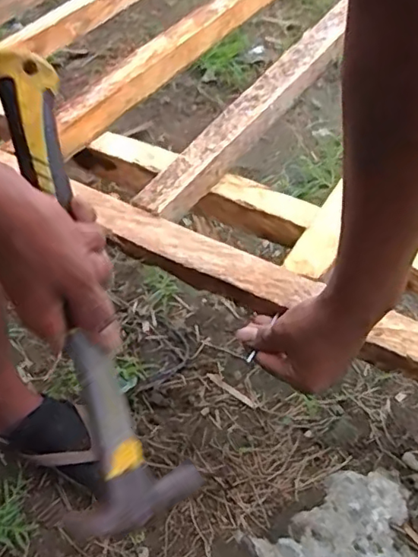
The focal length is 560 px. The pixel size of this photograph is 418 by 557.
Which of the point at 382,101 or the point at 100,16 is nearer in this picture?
the point at 382,101

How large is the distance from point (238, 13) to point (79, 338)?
2.659 ft

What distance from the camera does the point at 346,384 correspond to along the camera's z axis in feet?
2.747

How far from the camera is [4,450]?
719 millimetres

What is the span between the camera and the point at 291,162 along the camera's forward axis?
126.8cm

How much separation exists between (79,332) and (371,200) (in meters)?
0.202

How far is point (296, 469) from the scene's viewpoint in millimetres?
723

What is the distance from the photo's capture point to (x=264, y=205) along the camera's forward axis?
69.8 centimetres

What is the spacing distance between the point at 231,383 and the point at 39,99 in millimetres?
554

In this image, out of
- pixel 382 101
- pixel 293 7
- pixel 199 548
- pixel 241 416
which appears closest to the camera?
pixel 382 101

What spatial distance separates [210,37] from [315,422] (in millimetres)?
633

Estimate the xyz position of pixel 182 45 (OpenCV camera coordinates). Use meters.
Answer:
(-0.041, -0.348, 0.901)

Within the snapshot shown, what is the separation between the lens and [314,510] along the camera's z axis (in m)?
0.673

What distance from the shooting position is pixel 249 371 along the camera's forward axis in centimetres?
85.1

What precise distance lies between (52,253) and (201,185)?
37.9 cm

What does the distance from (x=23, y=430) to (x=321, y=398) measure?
427 millimetres

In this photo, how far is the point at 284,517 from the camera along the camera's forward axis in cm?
66.8

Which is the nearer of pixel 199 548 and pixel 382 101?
pixel 382 101

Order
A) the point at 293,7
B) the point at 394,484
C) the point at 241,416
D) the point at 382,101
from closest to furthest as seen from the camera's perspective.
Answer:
the point at 382,101 < the point at 394,484 < the point at 241,416 < the point at 293,7

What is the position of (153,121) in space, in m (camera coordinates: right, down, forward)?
(-0.133, -0.361, 1.370)

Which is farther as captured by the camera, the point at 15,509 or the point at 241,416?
the point at 241,416

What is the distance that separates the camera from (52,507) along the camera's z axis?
67.4cm

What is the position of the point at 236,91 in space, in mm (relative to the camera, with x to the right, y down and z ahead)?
(65, -443, 1420)
